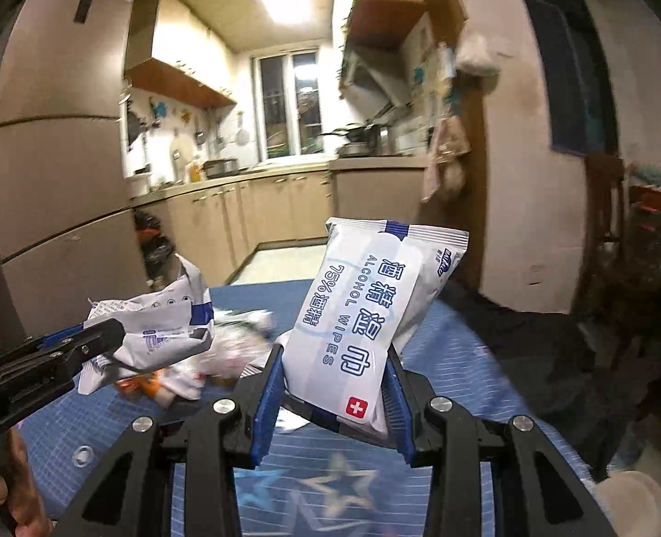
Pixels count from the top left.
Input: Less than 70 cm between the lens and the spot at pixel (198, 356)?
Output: yes
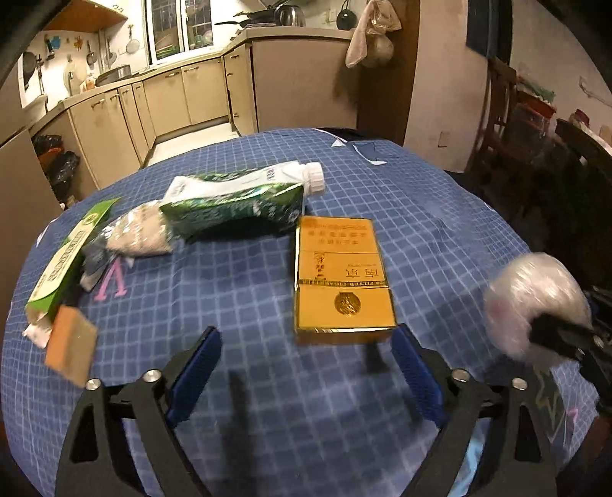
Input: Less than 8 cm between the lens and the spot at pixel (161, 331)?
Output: no
